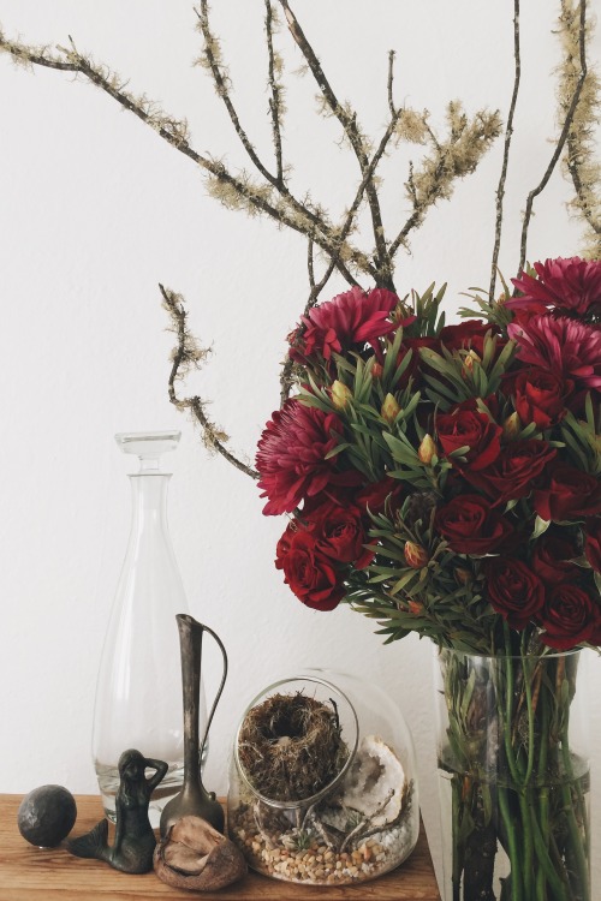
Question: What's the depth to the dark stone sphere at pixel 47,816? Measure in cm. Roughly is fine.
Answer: 108

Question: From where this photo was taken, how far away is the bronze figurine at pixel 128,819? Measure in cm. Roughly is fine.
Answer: 105

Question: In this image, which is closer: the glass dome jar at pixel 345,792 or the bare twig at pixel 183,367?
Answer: glass dome jar

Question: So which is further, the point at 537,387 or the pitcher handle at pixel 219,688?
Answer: pitcher handle at pixel 219,688

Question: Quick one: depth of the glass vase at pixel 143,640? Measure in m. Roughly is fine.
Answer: 1.11

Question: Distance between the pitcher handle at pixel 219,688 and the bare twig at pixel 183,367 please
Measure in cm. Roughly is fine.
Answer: 31

